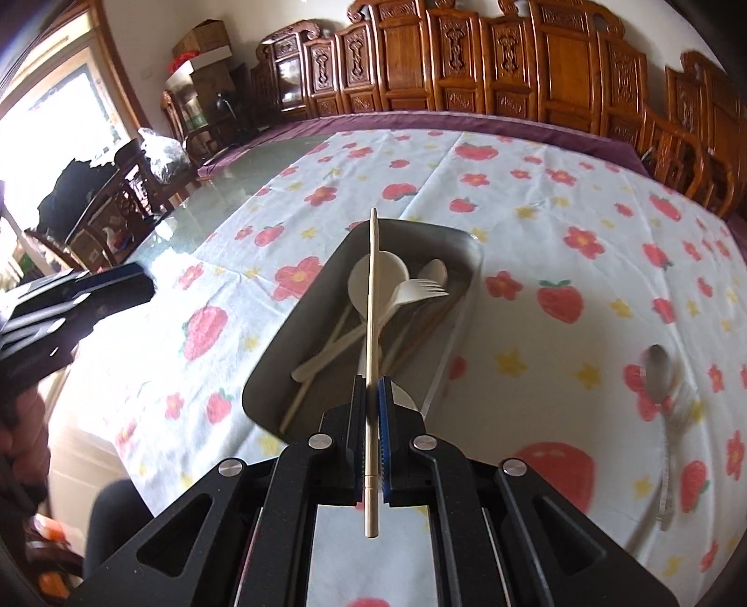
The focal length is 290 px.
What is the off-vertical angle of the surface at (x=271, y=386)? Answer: 6 degrees.
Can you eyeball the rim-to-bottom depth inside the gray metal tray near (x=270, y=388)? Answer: 5.0 cm.
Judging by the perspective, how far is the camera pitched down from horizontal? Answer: 50 degrees.
